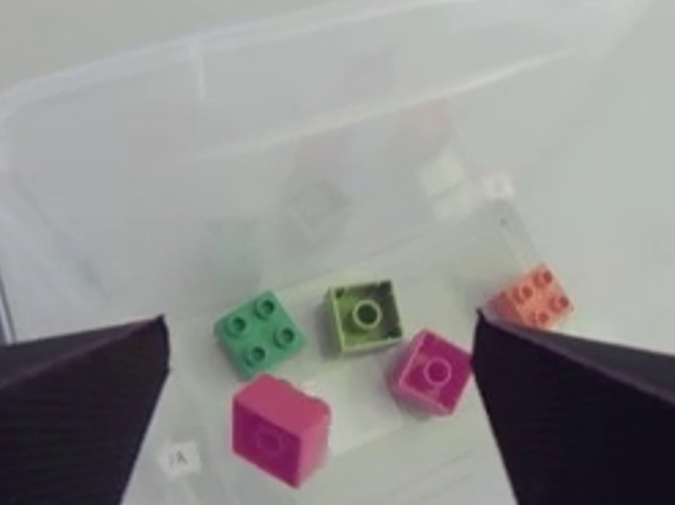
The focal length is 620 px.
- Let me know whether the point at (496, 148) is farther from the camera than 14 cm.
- Yes
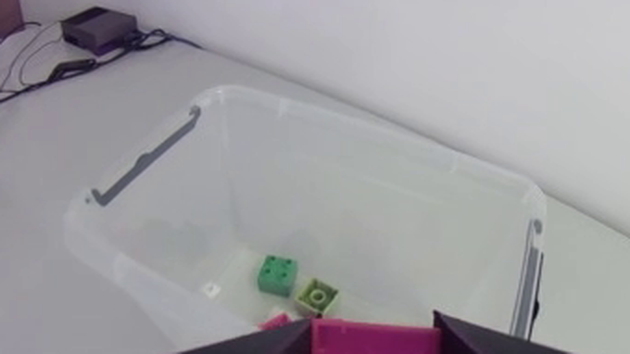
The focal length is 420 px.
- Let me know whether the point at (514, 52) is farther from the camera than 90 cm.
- No
